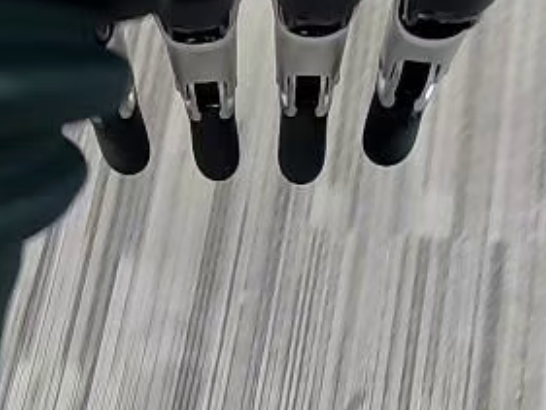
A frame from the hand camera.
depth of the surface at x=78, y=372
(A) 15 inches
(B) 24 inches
B
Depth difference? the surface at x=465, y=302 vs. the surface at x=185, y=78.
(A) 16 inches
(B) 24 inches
A
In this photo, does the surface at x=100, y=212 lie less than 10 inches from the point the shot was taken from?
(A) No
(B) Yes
A
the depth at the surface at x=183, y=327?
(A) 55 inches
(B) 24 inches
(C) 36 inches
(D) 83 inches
B
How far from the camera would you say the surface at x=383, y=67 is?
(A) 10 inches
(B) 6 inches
B
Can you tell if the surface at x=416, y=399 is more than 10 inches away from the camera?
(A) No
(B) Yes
B
